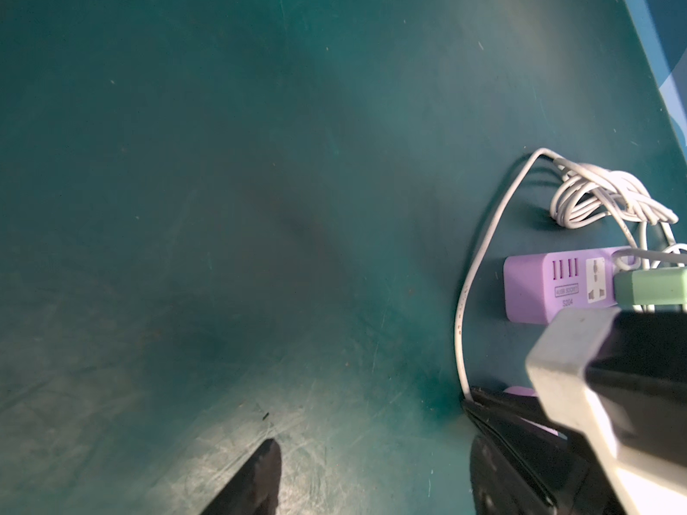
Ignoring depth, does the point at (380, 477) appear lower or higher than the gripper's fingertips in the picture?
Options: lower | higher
lower

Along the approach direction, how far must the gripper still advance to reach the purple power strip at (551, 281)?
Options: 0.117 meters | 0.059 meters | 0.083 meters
0.117 meters

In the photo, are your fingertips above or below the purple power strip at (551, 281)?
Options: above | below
below

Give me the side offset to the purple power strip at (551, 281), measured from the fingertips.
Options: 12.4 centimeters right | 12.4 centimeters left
12.4 centimeters right

